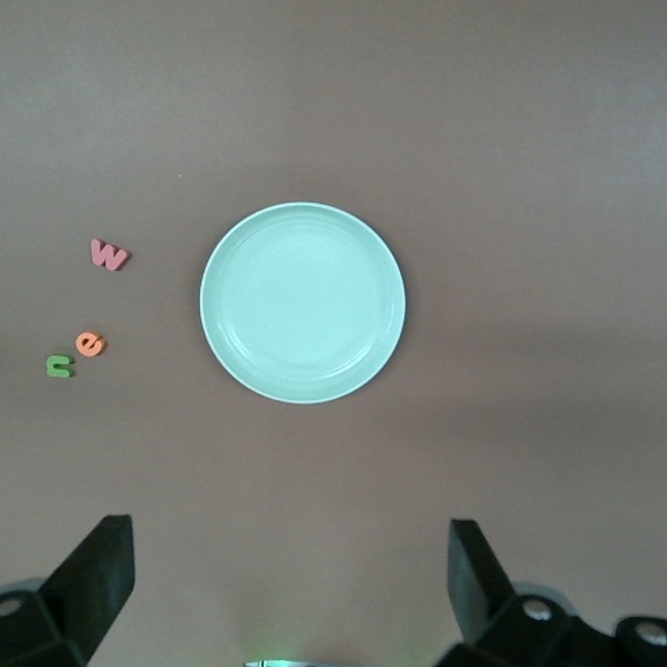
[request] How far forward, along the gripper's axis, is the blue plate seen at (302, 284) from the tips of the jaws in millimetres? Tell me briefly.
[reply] The blue plate: 381 mm.
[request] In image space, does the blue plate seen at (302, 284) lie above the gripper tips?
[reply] Yes.
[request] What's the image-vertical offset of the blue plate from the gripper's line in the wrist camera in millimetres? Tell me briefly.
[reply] Looks like 67 mm up.
